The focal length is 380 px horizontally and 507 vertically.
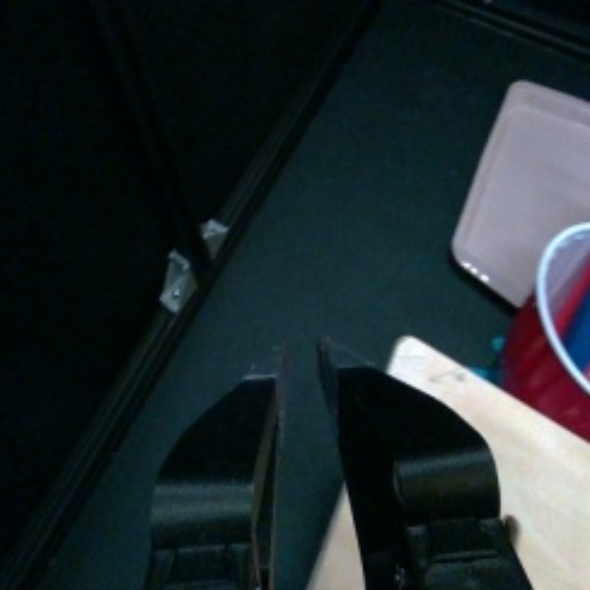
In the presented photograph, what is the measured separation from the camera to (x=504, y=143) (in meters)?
0.39

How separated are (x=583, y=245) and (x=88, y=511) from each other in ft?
1.21

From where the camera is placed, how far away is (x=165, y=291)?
0.32 m

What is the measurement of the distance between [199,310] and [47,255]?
13.2cm

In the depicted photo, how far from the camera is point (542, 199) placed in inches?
14.19

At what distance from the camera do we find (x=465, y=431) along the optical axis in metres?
0.08

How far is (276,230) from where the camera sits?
362 millimetres

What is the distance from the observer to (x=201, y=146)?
0.30 m

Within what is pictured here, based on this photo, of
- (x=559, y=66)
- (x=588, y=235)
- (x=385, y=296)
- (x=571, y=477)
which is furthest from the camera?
(x=559, y=66)

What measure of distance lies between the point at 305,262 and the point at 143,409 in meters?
0.17

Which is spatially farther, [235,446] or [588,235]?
[588,235]

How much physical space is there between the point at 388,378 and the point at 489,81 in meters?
0.42

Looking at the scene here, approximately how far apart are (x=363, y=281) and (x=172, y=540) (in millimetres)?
285

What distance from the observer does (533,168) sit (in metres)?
0.37

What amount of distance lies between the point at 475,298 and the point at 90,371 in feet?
1.04

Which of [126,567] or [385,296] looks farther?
[385,296]

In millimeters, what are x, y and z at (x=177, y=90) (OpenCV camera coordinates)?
(-82, -107, 264)

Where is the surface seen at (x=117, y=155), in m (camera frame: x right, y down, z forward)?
(-0.115, -0.067, 0.243)

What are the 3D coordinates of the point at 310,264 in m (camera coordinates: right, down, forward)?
(0.014, -0.021, 0.346)

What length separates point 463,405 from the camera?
7.50 inches

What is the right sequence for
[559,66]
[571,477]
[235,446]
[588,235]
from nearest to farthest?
[235,446]
[571,477]
[588,235]
[559,66]

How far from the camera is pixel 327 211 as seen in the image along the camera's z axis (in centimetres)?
36.7

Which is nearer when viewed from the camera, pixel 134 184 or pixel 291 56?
pixel 134 184
